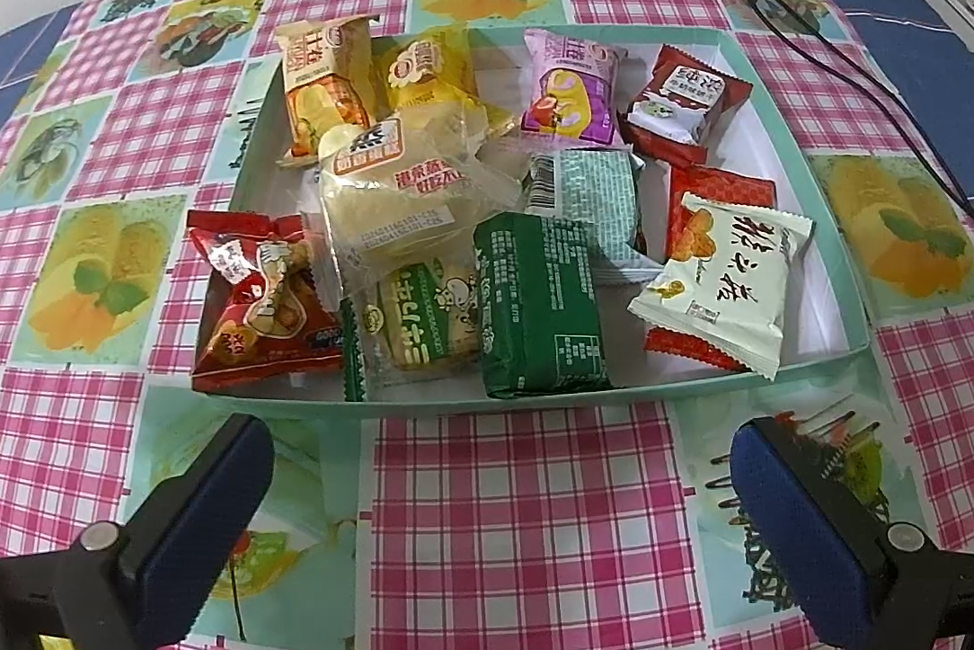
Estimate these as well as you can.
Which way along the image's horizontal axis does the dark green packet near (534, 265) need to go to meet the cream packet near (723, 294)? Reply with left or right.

Right

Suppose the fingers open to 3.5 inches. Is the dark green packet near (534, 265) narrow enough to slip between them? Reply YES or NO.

YES

